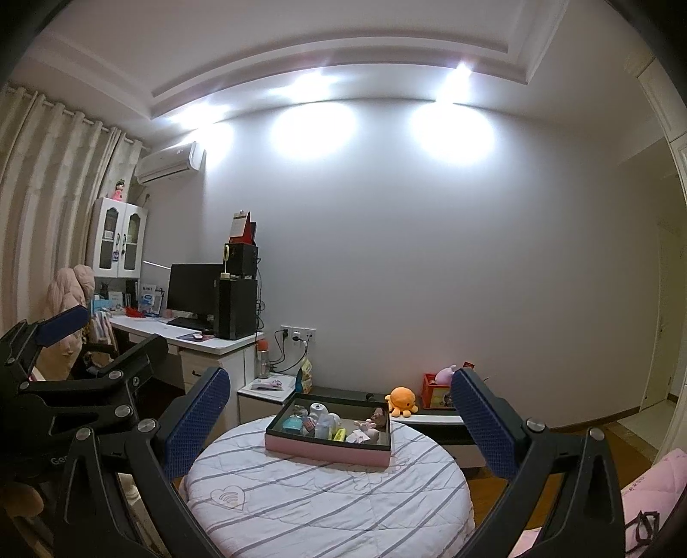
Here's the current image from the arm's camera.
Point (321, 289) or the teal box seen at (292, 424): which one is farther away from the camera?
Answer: point (321, 289)
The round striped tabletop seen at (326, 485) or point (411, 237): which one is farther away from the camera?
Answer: point (411, 237)
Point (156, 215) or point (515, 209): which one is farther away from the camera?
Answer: point (156, 215)
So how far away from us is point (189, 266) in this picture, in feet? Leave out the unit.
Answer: 5.7
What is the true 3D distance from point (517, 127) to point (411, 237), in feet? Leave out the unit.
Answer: 4.6
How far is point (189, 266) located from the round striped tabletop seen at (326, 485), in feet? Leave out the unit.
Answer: 5.9
